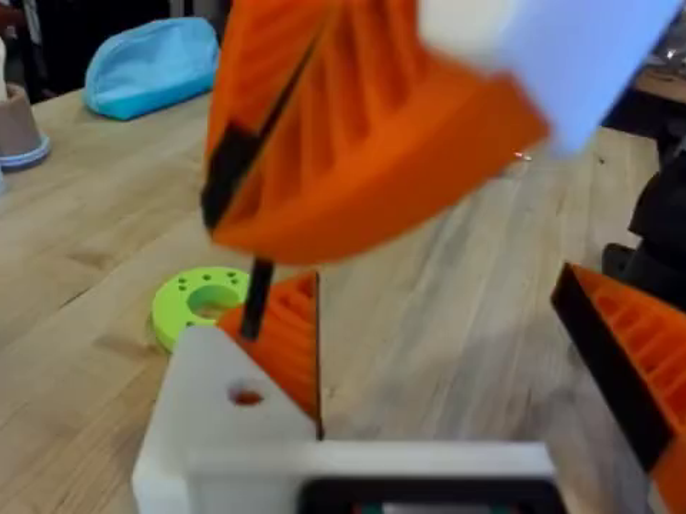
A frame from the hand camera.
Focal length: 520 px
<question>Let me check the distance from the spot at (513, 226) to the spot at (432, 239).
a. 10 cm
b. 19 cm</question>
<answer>a. 10 cm</answer>
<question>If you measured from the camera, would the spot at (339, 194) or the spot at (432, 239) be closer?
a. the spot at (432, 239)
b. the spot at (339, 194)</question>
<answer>b. the spot at (339, 194)</answer>
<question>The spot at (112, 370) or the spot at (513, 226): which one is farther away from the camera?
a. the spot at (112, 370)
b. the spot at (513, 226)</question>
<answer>b. the spot at (513, 226)</answer>
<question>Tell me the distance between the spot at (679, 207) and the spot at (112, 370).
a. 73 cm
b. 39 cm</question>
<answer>b. 39 cm</answer>
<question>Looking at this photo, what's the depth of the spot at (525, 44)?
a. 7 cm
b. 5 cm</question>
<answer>a. 7 cm</answer>
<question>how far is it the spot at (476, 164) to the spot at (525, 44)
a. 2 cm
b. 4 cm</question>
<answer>a. 2 cm</answer>
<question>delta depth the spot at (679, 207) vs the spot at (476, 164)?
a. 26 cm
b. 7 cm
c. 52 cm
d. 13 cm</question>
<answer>a. 26 cm</answer>
